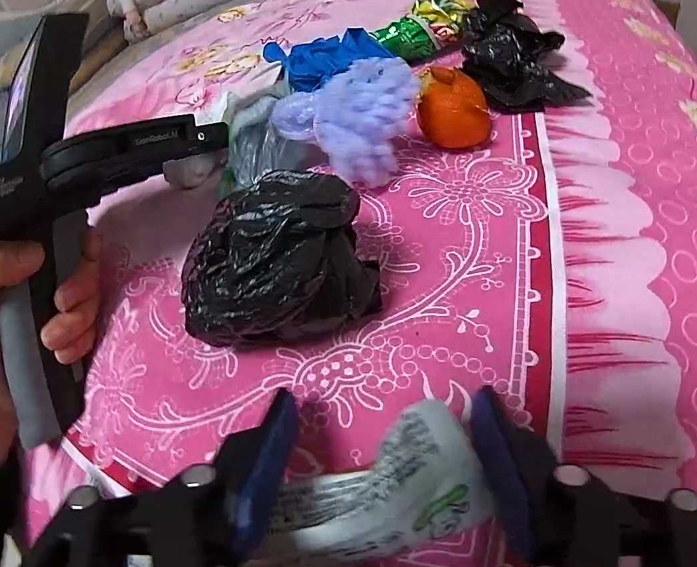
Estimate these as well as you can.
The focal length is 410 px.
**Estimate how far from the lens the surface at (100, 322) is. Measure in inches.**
7.7 inches

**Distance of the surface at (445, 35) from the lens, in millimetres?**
280 millimetres

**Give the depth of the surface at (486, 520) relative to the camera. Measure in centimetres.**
9.5 centimetres

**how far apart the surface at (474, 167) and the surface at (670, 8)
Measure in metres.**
1.443 metres

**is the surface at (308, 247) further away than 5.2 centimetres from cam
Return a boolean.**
true

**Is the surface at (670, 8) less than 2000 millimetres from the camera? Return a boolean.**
true

